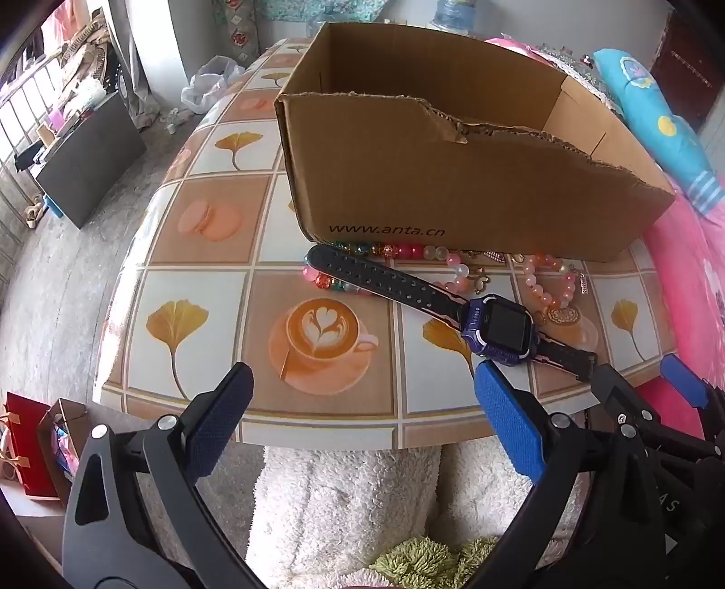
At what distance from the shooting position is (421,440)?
0.14 m

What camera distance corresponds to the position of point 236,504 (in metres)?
0.47

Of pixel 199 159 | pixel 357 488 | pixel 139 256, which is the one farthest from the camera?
pixel 199 159

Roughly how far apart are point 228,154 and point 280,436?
261 mm

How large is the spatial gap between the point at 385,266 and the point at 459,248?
0.06 m

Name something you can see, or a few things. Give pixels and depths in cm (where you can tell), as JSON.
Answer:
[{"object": "black strap", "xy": [496, 329], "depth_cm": 16.2}, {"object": "open cardboard box", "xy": [408, 181], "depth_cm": 14.0}, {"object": "multicoloured bead bracelet", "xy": [399, 252]}, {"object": "dark cabinet", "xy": [86, 163]}, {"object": "pink bead bracelet", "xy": [544, 290]}]

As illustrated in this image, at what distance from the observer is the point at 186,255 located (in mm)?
185

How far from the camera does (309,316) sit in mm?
174

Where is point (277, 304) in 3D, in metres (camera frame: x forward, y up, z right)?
(0.175, -0.009, -0.057)

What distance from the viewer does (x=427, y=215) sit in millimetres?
165

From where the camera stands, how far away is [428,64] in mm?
256

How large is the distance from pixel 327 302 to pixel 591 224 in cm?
20.8

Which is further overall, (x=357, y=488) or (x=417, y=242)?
(x=417, y=242)

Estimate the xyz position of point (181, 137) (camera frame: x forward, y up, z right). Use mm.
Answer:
(1028, 772, -927)

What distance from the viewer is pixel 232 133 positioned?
255 mm

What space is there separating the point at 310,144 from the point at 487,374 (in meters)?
0.13

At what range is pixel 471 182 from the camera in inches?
5.37

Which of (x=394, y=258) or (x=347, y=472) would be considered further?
(x=394, y=258)
